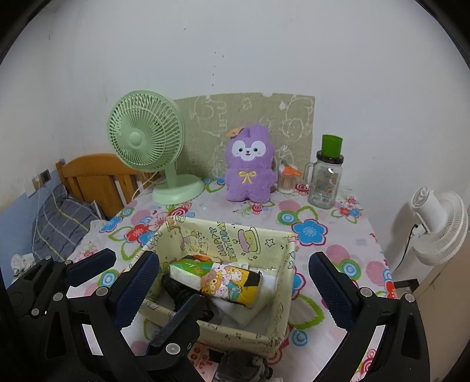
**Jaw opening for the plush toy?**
120mm.

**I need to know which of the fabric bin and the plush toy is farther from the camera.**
The plush toy.

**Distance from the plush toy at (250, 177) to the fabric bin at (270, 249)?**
242mm.

